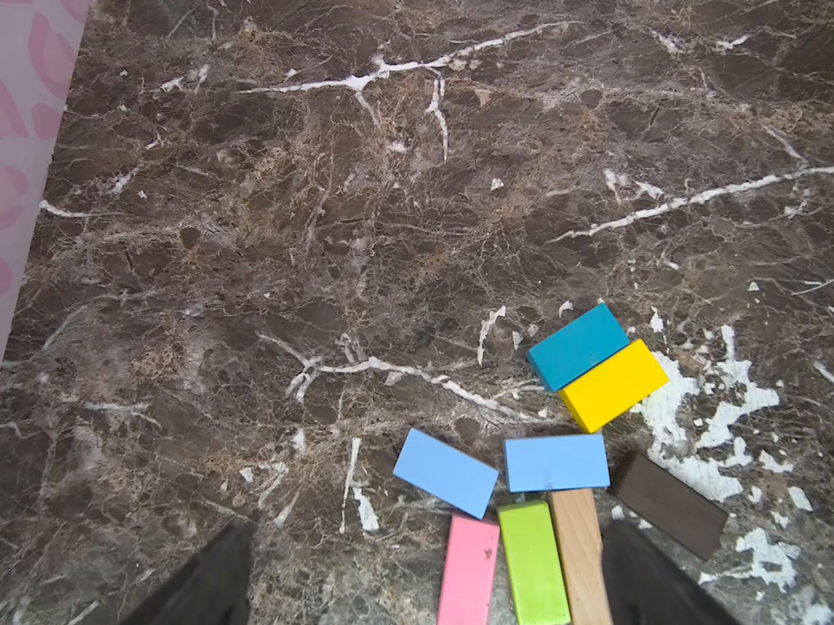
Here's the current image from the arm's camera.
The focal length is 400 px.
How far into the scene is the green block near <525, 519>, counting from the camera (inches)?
9.5 inches

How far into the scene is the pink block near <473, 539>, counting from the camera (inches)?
9.4 inches

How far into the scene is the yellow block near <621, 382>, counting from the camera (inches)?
10.0 inches

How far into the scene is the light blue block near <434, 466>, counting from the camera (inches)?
9.9 inches

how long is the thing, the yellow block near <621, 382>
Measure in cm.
6.3 centimeters

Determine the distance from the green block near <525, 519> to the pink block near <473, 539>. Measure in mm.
33 millimeters

